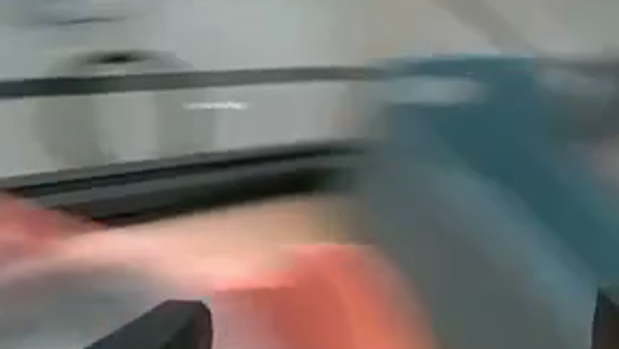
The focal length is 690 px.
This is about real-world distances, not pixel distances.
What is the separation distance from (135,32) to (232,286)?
1.83 m

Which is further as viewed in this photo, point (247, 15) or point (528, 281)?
point (247, 15)

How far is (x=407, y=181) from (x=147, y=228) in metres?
0.11

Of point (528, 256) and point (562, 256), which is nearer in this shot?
point (528, 256)

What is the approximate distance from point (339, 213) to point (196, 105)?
4.900 feet

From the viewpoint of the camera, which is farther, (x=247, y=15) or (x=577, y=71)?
(x=247, y=15)

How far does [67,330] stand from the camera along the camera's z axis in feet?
0.63

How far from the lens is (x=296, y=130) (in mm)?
1848

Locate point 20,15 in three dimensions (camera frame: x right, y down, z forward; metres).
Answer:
(-0.752, -0.412, 1.831)

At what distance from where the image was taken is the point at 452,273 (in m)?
0.27

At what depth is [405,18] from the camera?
8.585 feet

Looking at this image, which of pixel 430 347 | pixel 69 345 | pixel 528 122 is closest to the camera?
pixel 69 345

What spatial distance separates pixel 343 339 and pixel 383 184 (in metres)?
0.10

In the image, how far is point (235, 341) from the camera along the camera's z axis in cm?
20.3

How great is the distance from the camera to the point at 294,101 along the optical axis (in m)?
1.95

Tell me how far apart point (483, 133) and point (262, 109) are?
149.9cm

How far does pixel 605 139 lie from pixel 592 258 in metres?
0.16

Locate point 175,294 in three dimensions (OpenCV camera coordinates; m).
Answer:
(-0.040, 0.037, 0.210)

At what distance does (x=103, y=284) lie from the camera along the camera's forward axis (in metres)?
0.21

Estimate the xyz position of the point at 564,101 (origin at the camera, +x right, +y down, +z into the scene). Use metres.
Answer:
(0.143, -0.041, 0.381)

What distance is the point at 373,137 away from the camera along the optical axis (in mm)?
295

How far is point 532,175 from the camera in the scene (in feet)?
1.27

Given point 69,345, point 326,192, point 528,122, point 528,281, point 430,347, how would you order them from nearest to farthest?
point 69,345 < point 528,281 < point 430,347 < point 326,192 < point 528,122
